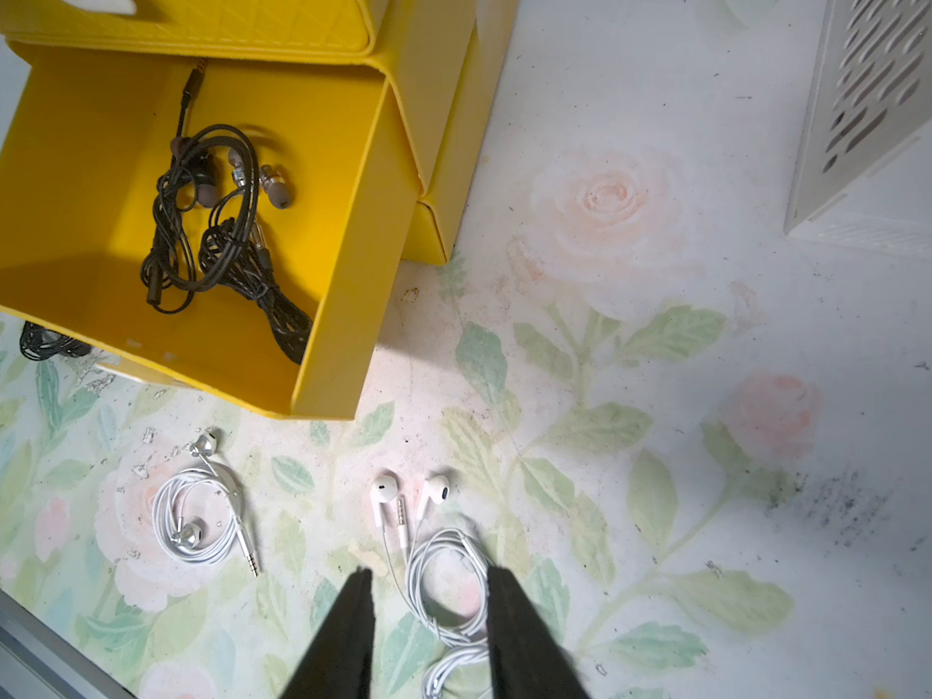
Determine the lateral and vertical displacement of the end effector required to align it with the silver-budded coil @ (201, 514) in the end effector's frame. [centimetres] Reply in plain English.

The gripper should go 15.7 cm left and 12.7 cm down.

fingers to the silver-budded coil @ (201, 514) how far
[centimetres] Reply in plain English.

approx 24.6 cm

